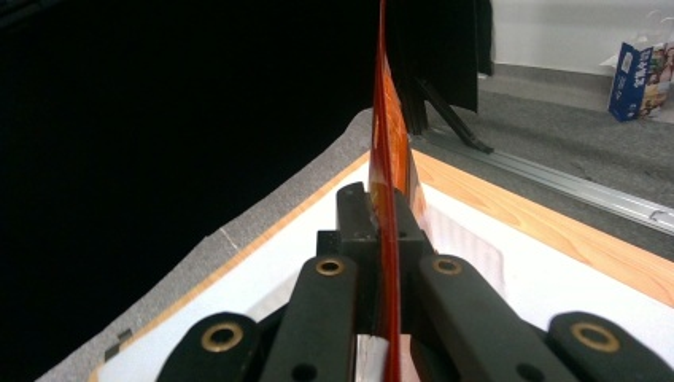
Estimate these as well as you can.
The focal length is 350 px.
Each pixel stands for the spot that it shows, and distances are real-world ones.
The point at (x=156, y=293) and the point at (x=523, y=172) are 1.5 m apart.
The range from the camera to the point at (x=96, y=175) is 1.0 m.
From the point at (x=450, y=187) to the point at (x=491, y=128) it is 1.2 m.
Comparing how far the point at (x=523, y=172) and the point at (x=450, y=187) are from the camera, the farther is the point at (x=523, y=172).
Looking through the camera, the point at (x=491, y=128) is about 1.5 m away.
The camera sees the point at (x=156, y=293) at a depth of 1.4 m.
